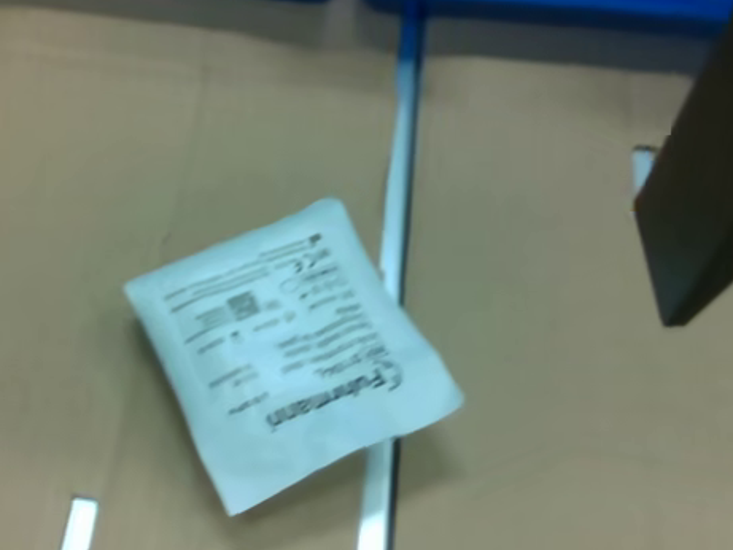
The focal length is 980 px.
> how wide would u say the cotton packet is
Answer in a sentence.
A gripper closing on the cotton packet needs an opening of about 7.0cm.
